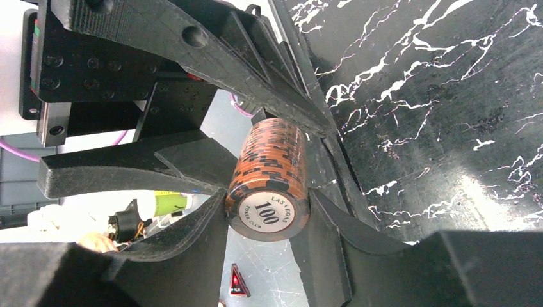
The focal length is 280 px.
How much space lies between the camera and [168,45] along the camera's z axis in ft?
0.353

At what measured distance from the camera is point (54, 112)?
123 millimetres

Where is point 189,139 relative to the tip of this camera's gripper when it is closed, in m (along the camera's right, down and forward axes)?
(-0.052, -0.030, 0.030)

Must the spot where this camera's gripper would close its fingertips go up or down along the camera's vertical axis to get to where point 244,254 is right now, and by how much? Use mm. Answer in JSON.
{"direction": "down", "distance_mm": 166}

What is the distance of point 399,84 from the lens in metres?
0.300

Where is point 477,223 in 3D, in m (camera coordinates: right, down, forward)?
(0.185, 0.061, 0.247)

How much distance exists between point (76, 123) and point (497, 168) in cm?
31.0

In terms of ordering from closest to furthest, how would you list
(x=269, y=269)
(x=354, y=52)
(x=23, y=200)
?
(x=354, y=52) → (x=269, y=269) → (x=23, y=200)

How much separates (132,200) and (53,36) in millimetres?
998

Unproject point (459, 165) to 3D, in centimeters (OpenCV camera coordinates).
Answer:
(17.5, 0.8, 25.7)

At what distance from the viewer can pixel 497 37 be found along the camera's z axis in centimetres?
23.5

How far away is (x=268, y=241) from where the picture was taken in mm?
138

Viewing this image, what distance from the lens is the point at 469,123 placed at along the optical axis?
0.825 feet

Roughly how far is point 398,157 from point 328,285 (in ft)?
0.809

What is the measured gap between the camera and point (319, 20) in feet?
1.261

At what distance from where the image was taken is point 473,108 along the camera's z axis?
24.9 cm

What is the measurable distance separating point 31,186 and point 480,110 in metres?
2.269

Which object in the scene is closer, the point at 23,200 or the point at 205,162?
the point at 205,162

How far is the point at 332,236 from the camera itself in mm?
83

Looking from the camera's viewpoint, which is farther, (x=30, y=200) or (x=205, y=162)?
(x=30, y=200)

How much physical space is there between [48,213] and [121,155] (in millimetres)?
1059

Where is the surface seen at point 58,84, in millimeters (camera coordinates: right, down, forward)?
(-86, -29, 111)

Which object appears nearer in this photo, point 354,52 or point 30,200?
point 354,52

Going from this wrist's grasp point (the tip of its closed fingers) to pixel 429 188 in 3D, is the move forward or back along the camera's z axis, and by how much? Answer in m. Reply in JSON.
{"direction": "forward", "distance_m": 0.128}

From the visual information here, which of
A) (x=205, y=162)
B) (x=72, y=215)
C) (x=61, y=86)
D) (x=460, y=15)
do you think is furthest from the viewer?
(x=72, y=215)

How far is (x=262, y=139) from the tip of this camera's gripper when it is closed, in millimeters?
29

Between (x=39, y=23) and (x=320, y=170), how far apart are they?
331 millimetres
